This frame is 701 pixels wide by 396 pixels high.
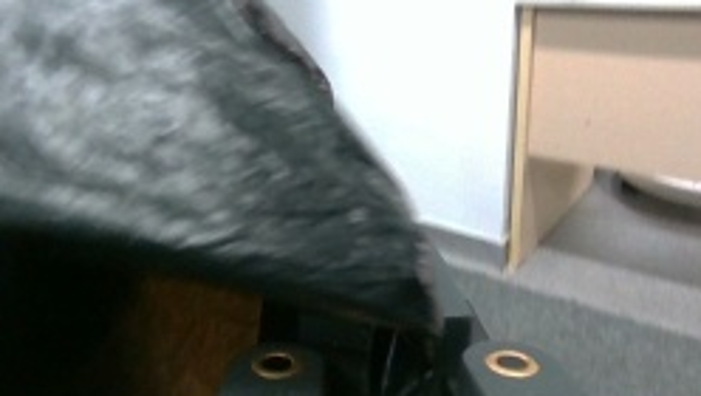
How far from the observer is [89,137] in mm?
69

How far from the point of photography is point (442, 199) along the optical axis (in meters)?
1.701

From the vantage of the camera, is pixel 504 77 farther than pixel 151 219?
Yes

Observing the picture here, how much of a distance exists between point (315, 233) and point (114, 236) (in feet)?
0.075

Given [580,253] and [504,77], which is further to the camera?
[580,253]

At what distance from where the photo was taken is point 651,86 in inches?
50.89

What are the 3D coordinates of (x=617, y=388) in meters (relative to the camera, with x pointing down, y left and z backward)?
(0.380, -0.528, -1.239)

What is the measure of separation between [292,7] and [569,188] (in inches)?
37.89

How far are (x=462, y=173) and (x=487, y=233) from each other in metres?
0.175

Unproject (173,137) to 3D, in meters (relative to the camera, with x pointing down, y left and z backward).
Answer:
(-0.007, 0.021, -0.072)

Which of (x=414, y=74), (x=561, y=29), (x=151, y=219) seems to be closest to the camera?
(x=151, y=219)

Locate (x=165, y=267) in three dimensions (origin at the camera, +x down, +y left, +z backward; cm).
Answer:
(0.8, 2.1, -6.7)

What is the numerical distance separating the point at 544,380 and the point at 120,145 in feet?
0.185

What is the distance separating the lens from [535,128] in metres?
1.488

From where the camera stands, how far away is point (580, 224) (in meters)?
1.834

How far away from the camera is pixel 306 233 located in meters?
0.073

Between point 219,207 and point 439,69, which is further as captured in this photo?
point 439,69

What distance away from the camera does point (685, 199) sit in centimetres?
178.3

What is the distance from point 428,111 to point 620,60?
46.8 cm

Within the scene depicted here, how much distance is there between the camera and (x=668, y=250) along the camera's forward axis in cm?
167.5

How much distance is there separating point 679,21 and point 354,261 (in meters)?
1.342

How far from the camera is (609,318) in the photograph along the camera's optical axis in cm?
143.8

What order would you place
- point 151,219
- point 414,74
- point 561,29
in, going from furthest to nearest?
1. point 414,74
2. point 561,29
3. point 151,219
